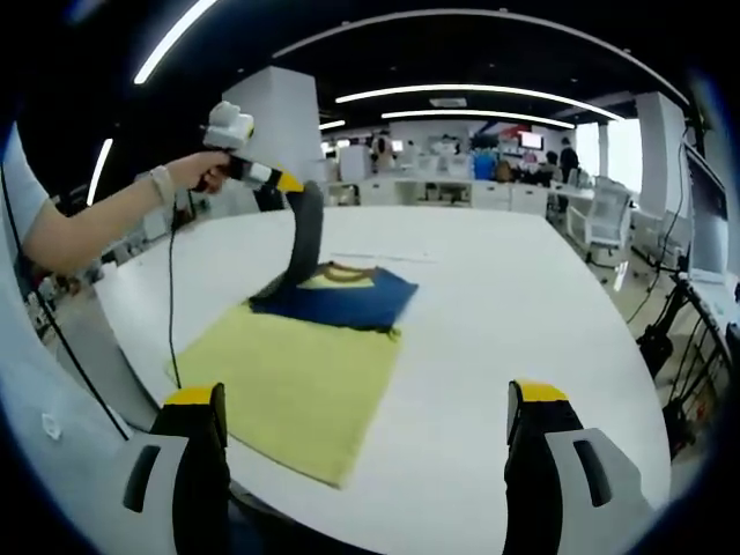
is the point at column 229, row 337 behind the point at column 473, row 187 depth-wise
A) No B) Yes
A)
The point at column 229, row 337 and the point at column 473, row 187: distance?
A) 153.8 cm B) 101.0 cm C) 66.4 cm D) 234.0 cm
D)
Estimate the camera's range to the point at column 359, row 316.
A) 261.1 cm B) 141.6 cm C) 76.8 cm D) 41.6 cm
D)
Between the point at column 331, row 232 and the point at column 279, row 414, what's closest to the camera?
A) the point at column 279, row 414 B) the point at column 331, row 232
A)
